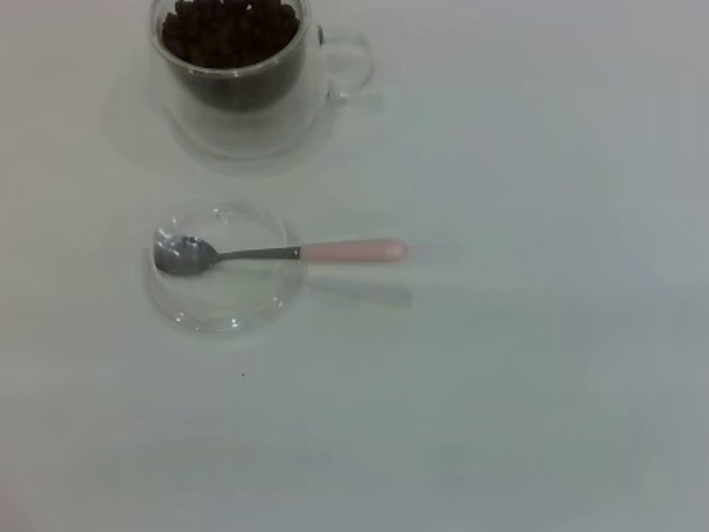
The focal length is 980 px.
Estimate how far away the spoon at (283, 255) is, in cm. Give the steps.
Physical size ≈ 14.0 cm
Edge pixels: (154, 255), (404, 255)
Apparent size = 404 - 154 = 250 px
Distance from the camera = focal length · physical size / apparent size = 980 · 14.0 / 250 = 54.9 cm
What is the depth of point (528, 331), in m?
0.536
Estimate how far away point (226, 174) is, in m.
0.587
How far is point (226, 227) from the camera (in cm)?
56.9
